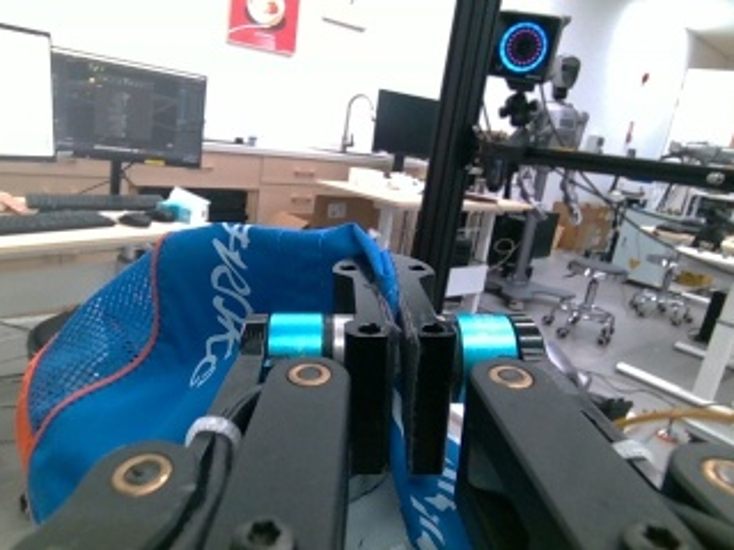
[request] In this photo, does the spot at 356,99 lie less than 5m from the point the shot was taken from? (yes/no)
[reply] yes
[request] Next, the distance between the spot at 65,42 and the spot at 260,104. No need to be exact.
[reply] 1.1m
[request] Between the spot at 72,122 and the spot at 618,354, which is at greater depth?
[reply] the spot at 618,354
